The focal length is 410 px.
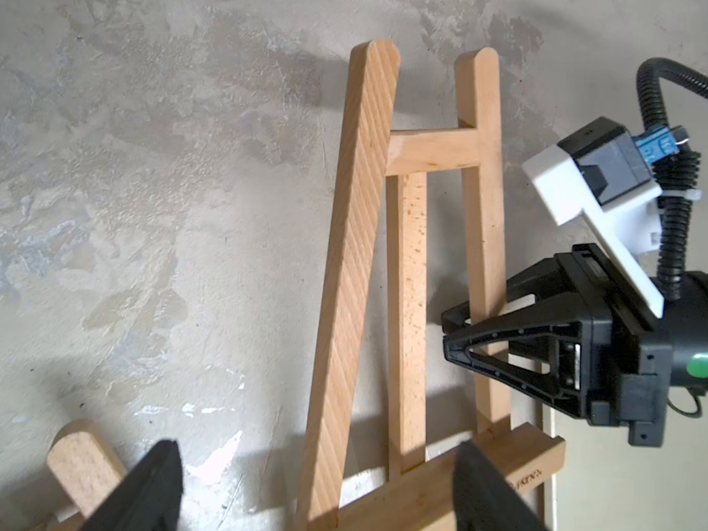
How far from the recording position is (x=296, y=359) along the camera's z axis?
248mm

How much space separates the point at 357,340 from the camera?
199 mm

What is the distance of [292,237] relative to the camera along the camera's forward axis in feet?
0.803

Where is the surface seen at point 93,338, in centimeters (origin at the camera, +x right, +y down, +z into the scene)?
(-13.0, 3.4, 19.7)

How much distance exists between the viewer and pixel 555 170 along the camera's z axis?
0.207 meters

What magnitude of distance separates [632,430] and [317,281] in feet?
0.603

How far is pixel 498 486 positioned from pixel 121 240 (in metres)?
0.195

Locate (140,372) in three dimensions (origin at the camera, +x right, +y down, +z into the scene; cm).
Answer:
(-11.1, 5.1, 20.8)

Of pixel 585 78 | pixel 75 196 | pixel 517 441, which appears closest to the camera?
pixel 75 196

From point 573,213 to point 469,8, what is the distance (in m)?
0.184

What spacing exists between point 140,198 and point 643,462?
18.30 inches

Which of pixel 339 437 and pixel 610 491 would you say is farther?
pixel 610 491

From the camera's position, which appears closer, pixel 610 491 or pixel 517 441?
pixel 517 441

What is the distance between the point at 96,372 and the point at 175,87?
145mm

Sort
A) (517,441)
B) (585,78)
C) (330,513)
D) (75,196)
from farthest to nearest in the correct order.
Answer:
(585,78) > (517,441) > (330,513) > (75,196)

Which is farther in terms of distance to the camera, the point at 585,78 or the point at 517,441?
the point at 585,78

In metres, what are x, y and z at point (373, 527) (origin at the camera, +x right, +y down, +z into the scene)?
(0.009, 0.127, 0.226)

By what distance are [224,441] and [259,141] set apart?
16.0 cm

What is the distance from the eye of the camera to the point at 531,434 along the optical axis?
0.286m

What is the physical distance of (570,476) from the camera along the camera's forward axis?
35.9cm

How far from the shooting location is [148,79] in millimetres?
204

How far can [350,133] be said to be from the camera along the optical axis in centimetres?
18.8

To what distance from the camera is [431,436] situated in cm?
29.5
